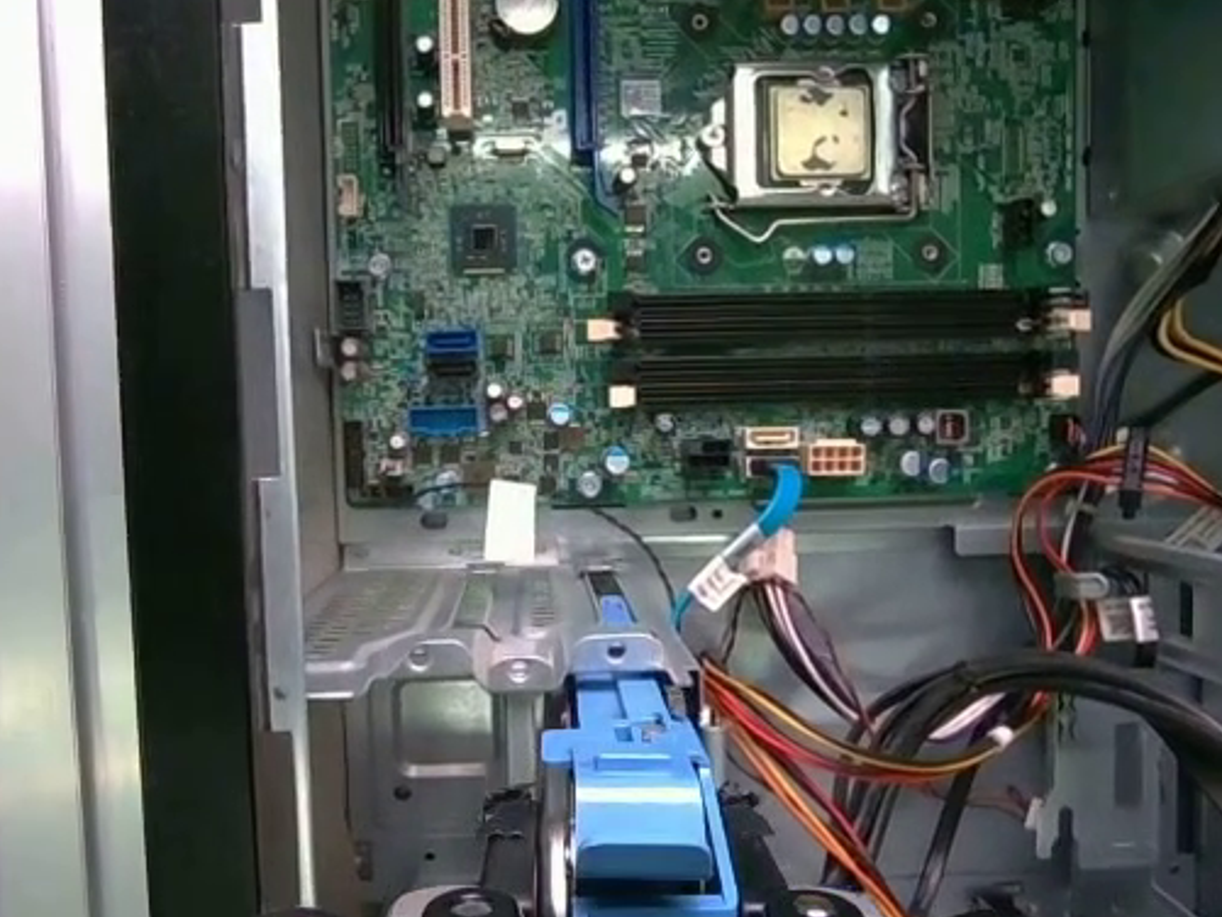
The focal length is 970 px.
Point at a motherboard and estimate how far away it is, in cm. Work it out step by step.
Position in the image: (706, 149)
Edge pixels: (332, 187), (1074, 187)
Size in the image = 1074 - 332 = 742 px
Physical size ≈ 24.4 cm
Depth = focal length * physical size / size in the image = 970 * 24.4 / 742 = 31.9 cm
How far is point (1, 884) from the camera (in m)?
0.34
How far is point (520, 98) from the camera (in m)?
0.31
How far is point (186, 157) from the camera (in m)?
0.16
